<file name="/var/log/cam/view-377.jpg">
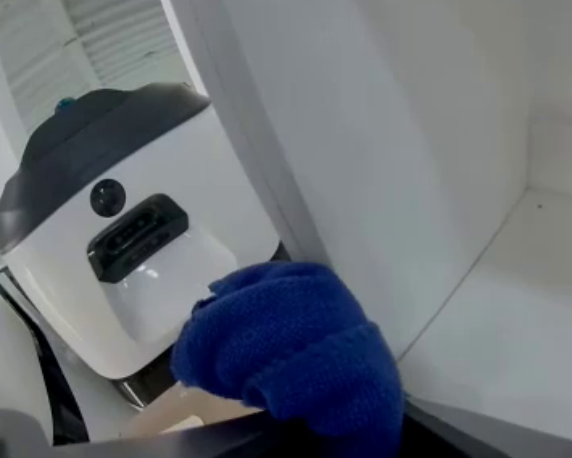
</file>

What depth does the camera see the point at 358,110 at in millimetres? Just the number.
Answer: 74
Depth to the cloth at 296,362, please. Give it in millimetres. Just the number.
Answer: 66
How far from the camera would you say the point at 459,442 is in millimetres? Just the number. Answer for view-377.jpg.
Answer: 39
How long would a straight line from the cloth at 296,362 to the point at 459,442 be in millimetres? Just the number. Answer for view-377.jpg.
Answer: 56
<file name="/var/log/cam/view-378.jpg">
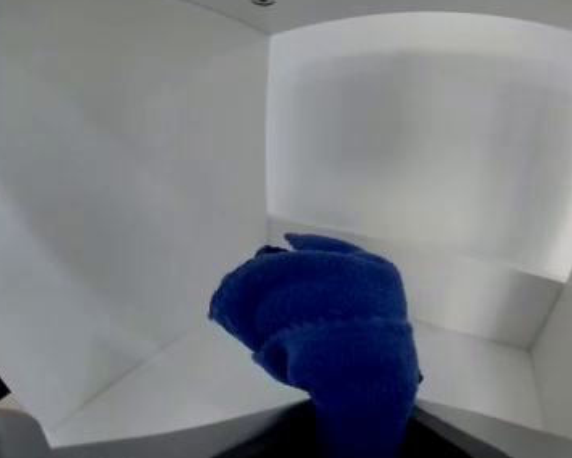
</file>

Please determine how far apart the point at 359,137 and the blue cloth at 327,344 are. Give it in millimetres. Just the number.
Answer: 179
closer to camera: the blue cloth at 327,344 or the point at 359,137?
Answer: blue cloth at 327,344
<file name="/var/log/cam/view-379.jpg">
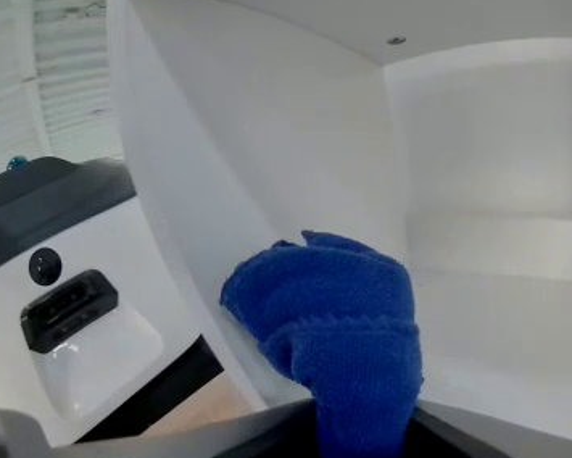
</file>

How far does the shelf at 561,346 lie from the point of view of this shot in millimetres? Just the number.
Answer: 80
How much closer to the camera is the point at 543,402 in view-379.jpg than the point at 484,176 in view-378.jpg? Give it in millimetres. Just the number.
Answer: 83
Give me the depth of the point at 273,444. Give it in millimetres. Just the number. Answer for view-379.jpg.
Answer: 57
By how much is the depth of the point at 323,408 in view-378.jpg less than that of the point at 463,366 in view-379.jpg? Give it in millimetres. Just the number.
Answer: 45
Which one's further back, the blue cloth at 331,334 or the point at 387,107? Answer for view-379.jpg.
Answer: point at 387,107
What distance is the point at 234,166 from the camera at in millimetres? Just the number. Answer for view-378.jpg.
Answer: 205
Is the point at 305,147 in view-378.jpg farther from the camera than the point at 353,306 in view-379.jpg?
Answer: yes
